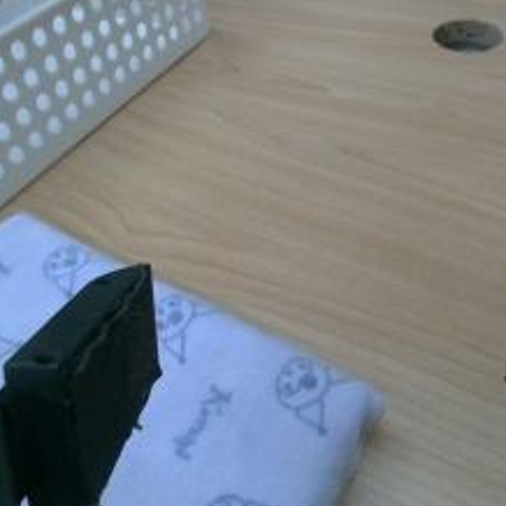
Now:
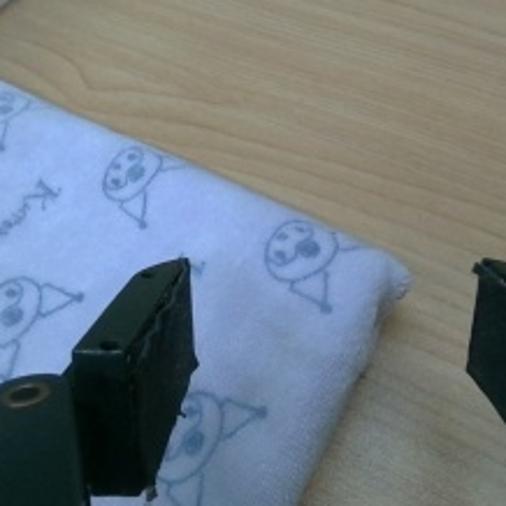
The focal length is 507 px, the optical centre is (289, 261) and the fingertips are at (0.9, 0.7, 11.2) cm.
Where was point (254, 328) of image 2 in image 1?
[269, 446]
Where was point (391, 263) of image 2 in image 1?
[370, 392]
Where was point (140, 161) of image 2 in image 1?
[178, 307]
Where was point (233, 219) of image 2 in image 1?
[251, 357]
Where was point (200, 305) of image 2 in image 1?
[228, 427]
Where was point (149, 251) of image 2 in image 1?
[187, 382]
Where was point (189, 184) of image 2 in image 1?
[217, 328]
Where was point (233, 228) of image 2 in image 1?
[252, 365]
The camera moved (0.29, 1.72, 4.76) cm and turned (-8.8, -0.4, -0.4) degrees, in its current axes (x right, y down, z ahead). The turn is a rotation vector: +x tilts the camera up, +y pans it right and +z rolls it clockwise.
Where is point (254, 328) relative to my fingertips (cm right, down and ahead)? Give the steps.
Match in image 1: (269, 446)
Lens distortion: small
With the camera's turn undone = (269, 446) rotated by (8.8, 0.4, 0.4) degrees = (272, 362)
Disparity in y = 362 − 328 = 34 px
Pixels from centre = 362 − 261 = 101 px
Depth = (focal length × move down − pixels from centre × move ahead) / disparity = (507 × 1.72 − 101 × 4.76) / 34 = (872.04 − 480.76) / 34 = 391.28 / 34 = 11.5 cm
Right of the camera = (x − centre x) × depth / focal length = (254 − 289) × 11.5 / 507 = -0.8 cm
Down from the camera = (y − centre y) × depth / focal length = (328 − 261) × 11.5 / 507 = 1.5 cm
From the fingertips = (right, down, depth) − fingertips = (-0.8, 1.5, 11.5) − (0.9, 0.7, 11.2) = (-1.7, 0.8, 0.3) cm
Between the fingers? yes
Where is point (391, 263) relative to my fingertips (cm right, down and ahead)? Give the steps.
Match in image 1: (370, 392)
Lens distortion: small
With the camera's turn undone = (370, 392) rotated by (8.8, 0.4, 0.4) degrees = (371, 312)
Disparity in y = 312 − 263 = 49 px
Pixels from centre = 312 − 261 = 51 px
Depth = (focal length × move down − pixels from centre × move ahead) / disparity = (507 × 1.72 − 51 × 4.76) / 49 = (872.04 − 242.76) / 49 = 629.28 / 49 = 12.8 cm
Right of the camera = (x − centre x) × depth / focal length = (391 − 289) × 12.8 / 507 = 2.6 cm
Down from the camera = (y − centre y) × depth / focal length = (263 − 261) × 12.8 / 507 = 0.1 cm
From the fingertips = (right, down, depth) − fingertips = (2.6, 0.1, 12.8) − (0.9, 0.7, 11.2) = (1.7, -0.6, 1.6) cm
Between the fingers? no
